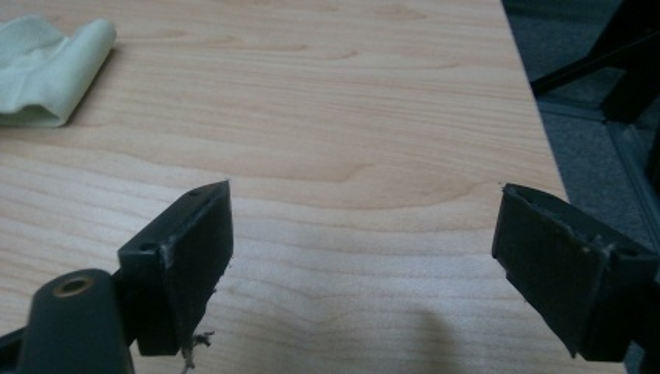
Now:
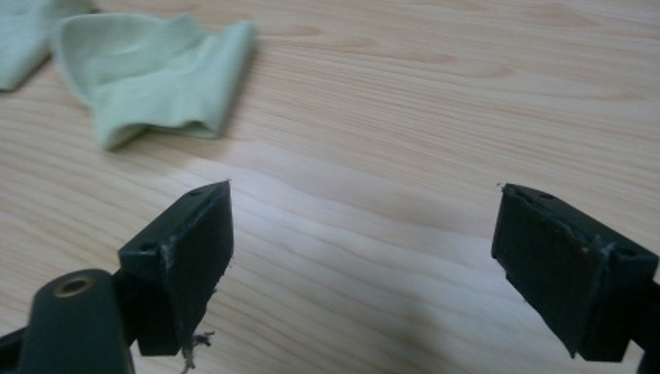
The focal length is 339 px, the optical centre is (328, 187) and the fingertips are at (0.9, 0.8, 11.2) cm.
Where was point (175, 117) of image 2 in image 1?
[10, 103]
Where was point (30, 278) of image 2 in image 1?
out of view
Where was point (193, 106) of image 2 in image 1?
[32, 91]
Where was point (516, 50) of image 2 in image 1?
[360, 37]
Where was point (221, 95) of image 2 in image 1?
[68, 83]
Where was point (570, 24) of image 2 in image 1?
[405, 17]
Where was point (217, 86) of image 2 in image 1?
[63, 75]
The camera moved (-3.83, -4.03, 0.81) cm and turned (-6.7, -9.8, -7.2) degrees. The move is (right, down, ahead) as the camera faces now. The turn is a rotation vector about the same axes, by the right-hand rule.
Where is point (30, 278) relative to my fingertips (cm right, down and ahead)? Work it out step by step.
Same point in image 1: out of view, so can't triangulate
Depth by eye ≈ 13.9 cm
Right of the camera ≈ -12.4 cm
Down from the camera ≈ 3.7 cm
Offset = (right, down, depth) − fingertips = (-12.4, 3.7, 13.9) − (0.9, 0.8, 11.2) = (-13.3, 2.9, 2.7) cm
Between the fingers? no
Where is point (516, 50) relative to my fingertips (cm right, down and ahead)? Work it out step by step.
Same point in image 1: (360, 37)
Lens distortion: small
Without the rotation = (360, 37) rotated by (6.7, 9.8, 7.2) degrees = (447, -10)
Shift in x = 447 − 516 = -69 px
Pixels from centre = 447 − 328 = 119 px
Depth = (focal length × move right − pixels from centre × move ahead) ÷ shift = (339 × (-3.83) − 119 × 0.81) ÷ (-69) = (-1298.37 − 96.39) ÷ (-69) = -1394.76 ÷ (-69) = 20.2 cm
Right of the camera = (x − centre x) × depth ÷ focal length = (516 − 328) × 20.2 ÷ 339 = 11.2 cm
Down from the camera = (y − centre y) × depth ÷ focal length = (50 − 187) × 20.2 ÷ 339 = -8.2 cm
Offset = (right, down, depth) − fingertips = (11.2, -8.2, 20.2) − (0.9, 0.8, 11.2) = (10.3, -9.0, 9.0) cm
Between the fingers? no
